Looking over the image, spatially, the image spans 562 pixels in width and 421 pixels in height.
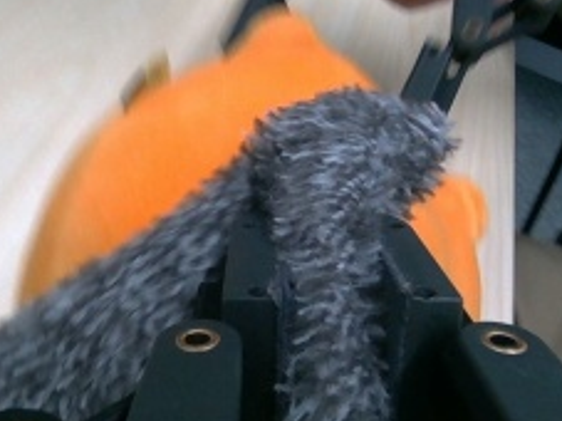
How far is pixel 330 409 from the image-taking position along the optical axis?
2.71 inches

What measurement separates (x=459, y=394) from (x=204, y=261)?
0.044 m

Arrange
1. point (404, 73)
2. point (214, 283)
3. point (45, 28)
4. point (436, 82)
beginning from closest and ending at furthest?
point (214, 283) < point (436, 82) < point (45, 28) < point (404, 73)

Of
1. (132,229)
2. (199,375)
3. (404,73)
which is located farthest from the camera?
(404,73)

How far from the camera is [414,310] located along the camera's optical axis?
0.237 ft

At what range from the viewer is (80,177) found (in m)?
0.121

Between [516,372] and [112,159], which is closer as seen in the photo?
[516,372]

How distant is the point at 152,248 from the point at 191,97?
5.6cm

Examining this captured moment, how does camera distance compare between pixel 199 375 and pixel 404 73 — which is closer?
pixel 199 375

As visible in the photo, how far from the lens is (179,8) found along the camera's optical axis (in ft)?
1.064

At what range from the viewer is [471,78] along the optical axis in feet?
1.076

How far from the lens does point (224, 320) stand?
73 mm

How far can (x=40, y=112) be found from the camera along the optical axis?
0.842 ft

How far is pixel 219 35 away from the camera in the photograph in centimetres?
31.4

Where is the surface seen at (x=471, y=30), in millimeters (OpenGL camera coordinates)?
(54, 51, -155)

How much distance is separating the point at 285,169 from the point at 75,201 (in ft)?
0.172

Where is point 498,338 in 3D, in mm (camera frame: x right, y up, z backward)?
(29, -17, -71)

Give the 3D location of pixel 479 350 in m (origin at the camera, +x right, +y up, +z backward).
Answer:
(0.025, -0.018, -0.068)

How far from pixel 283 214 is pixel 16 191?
181 millimetres

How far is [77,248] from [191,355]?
54 millimetres

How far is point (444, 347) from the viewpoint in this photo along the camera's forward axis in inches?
2.88

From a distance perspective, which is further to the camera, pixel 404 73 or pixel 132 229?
pixel 404 73

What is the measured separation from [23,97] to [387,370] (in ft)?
0.803
